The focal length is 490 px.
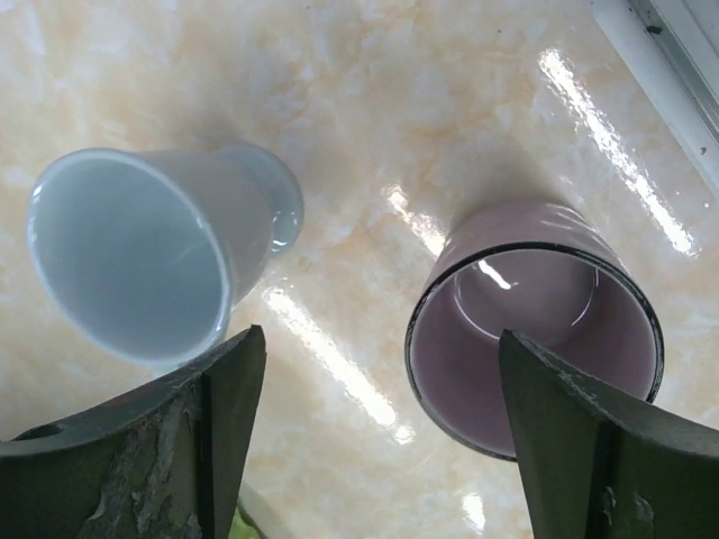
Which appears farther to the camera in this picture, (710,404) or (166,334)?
(710,404)

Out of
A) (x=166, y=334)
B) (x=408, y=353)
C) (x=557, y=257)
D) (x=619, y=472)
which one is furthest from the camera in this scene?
(x=557, y=257)

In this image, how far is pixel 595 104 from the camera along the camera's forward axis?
20.9 centimetres

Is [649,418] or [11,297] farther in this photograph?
[11,297]

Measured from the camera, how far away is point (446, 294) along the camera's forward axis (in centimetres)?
24.6

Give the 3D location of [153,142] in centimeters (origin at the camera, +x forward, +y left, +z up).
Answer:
(27.6, 11.3, 7.0)

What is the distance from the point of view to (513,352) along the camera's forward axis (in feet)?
0.423

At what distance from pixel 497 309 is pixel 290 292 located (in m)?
0.118

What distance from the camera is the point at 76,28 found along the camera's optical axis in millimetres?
264

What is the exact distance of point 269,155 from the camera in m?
0.258

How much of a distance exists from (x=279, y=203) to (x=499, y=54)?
131mm

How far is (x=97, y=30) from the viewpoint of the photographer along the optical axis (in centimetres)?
26.1

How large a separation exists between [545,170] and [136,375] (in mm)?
294

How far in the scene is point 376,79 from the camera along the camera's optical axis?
0.759 feet

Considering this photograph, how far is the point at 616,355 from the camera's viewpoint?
18.9 centimetres

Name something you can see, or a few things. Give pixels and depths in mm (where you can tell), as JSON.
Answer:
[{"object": "upright purple mug", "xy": [530, 326]}, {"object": "upright light blue mug", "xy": [130, 252], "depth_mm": 229}]

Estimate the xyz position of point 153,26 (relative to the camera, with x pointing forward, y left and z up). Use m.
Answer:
(0.252, 0.104, 0.123)

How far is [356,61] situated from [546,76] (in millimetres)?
88
